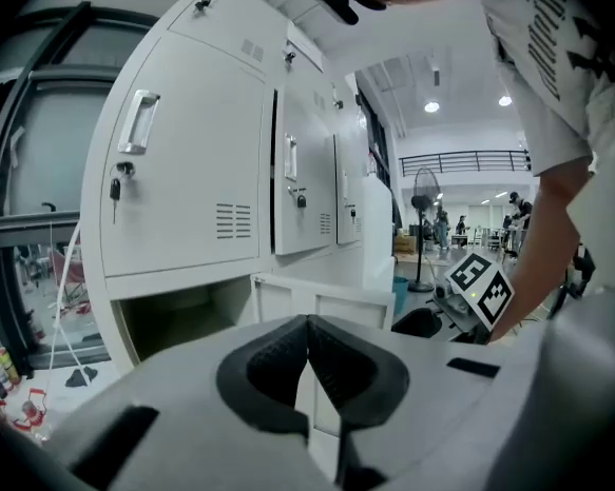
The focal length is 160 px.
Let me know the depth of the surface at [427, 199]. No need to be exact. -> 62 inches
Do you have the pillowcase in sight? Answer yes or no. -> no
